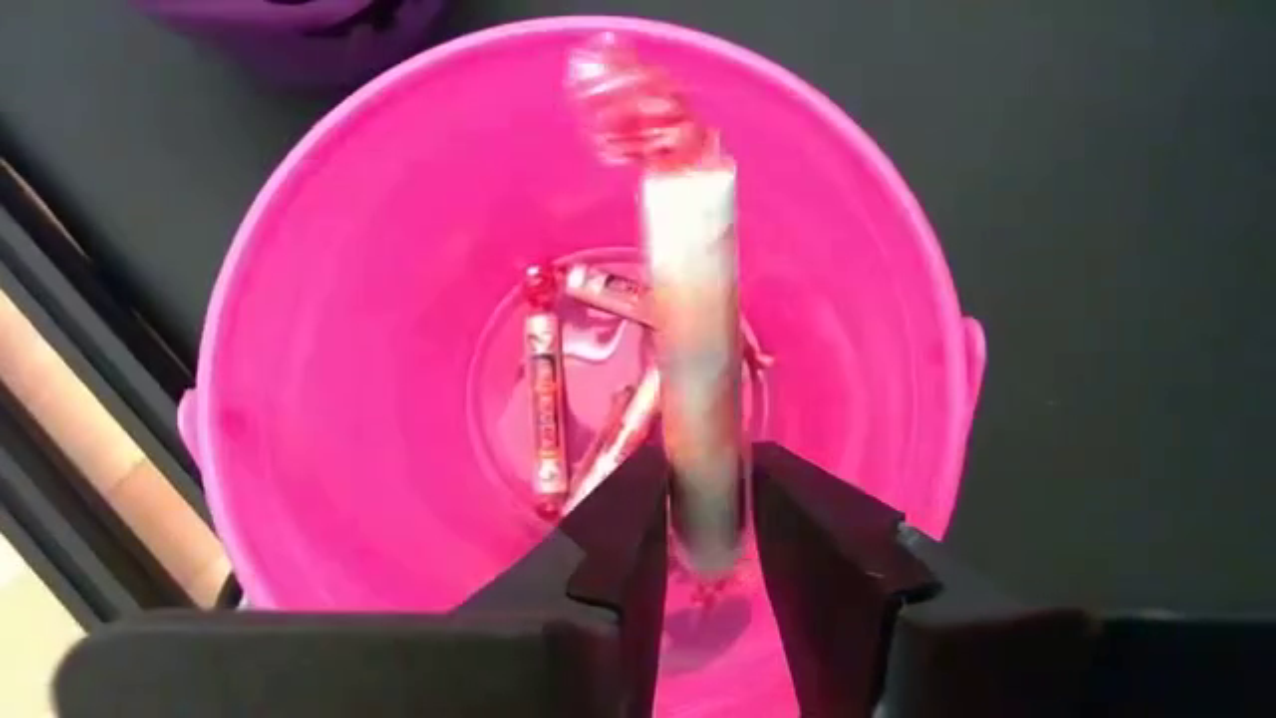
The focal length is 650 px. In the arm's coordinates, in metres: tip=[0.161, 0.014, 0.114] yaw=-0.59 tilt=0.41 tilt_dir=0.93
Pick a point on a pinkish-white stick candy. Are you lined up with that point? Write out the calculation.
Pinkish-white stick candy: pixel (688, 300)
Where the gripper would land: (702, 477)
Offset right in the image ≈ -0.003 m
Offset up in the image ≈ 0.027 m
Image right, in the arm's axes = (cos(yaw), sin(yaw)) = (cos(-0.59), sin(-0.59)) = (0.831, -0.556)
Image up, in the arm's axes = (-sin(yaw), cos(yaw)) = (0.556, 0.831)
Move = offset right × image right + offset up × image up = -0.003 × (0.831, -0.556) + 0.027 × (0.556, 0.831) = (0.013, 0.024) m
New position = tip + move = (0.161, 0.014) + (0.013, 0.024) = (0.174, 0.038) m
Distance to move = √(0.013² + 0.024²) = 0.027 m
Lined up (within 0.02 m)? 0.027 ≥ 0.02, so no
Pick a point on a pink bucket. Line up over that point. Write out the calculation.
Pink bucket: pixel (361, 340)
Where the gripper would land: (702, 477)
Offset right in the image ≈ -0.078 m
Offset up in the image ≈ 0.028 m
Image right, in the arm's axes = (cos(yaw), sin(yaw)) = (cos(-0.59), sin(-0.59)) = (0.831, -0.556)
Image up, in the arm's axes = (-sin(yaw), cos(yaw)) = (0.556, 0.831)
Move = offset right × image right + offset up × image up = -0.078 × (0.831, -0.556) + 0.028 × (0.556, 0.831) = (-0.049, 0.067) m
New position = tip + move = (0.161, 0.014) + (-0.049, 0.067) = (0.112, 0.081) m
Distance to move = √((-0.049)² + 0.067²) = 0.083 m
Already lined up (within 0.02 m)? 0.083 ≥ 0.02, so no
